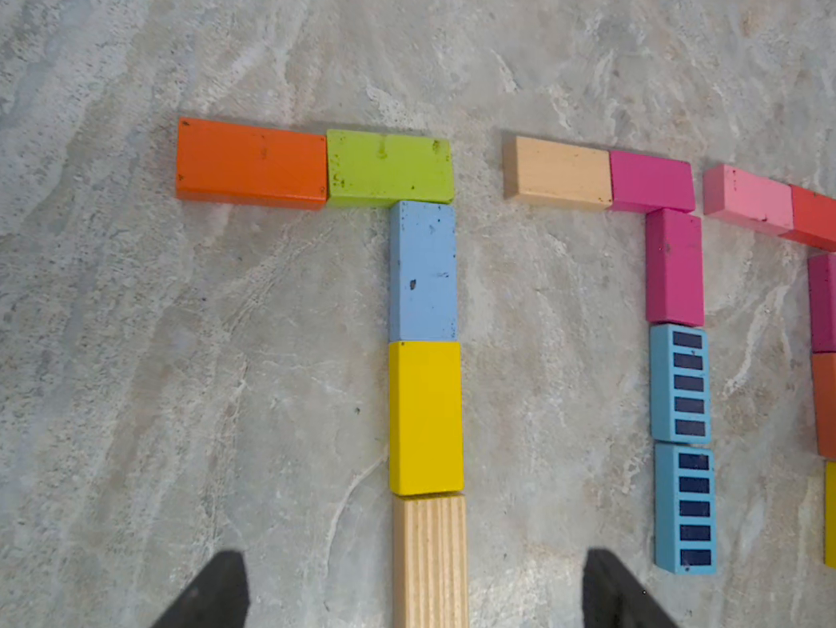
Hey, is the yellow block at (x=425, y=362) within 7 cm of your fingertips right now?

no

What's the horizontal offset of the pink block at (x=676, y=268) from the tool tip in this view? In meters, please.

right 0.145 m

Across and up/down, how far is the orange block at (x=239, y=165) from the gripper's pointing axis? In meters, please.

left 0.074 m and up 0.022 m

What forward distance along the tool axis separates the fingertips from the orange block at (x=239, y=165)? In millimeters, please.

155 mm

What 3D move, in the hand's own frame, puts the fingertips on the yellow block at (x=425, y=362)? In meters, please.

right 0.004 m, down 0.055 m and forward 0.132 m

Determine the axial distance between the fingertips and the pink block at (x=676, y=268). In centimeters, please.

20.5 cm

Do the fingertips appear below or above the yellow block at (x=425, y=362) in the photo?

below

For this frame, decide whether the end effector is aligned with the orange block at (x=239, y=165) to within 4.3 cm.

no

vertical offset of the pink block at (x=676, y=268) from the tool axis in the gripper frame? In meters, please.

down 0.049 m

